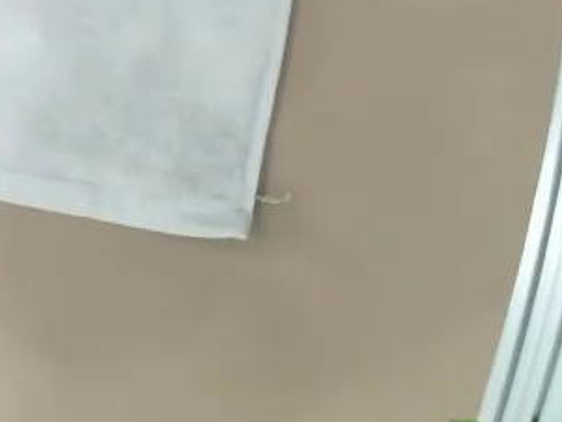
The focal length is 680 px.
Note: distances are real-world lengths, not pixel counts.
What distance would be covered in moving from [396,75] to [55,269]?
212 mm

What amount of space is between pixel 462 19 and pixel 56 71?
21.4 cm

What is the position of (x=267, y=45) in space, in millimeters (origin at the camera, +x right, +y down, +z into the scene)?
(-6, -84, 338)

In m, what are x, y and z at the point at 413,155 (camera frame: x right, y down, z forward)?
(0.066, -0.028, 0.336)

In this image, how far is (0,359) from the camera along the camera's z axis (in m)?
0.377

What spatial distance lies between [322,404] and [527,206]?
151 mm

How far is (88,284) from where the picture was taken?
14.33 inches

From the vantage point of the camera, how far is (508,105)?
327mm

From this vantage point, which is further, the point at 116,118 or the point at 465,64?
the point at 116,118

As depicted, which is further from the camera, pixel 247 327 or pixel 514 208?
pixel 247 327

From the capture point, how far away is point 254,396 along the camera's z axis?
0.361 m

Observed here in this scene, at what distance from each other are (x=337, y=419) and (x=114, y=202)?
0.168 meters

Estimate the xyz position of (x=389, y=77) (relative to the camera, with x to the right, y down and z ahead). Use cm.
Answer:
(5.4, -6.7, 33.3)

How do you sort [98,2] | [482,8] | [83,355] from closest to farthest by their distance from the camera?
[482,8] → [98,2] → [83,355]

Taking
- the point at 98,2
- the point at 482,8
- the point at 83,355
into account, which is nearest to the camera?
the point at 482,8

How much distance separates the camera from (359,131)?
1.109ft

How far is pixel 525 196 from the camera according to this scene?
0.332m

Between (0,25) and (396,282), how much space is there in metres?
0.259

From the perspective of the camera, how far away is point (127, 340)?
1.200ft

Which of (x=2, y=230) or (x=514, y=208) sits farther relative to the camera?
(x=2, y=230)

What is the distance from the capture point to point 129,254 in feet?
1.179

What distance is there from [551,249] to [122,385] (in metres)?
0.312

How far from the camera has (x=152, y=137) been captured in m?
0.350
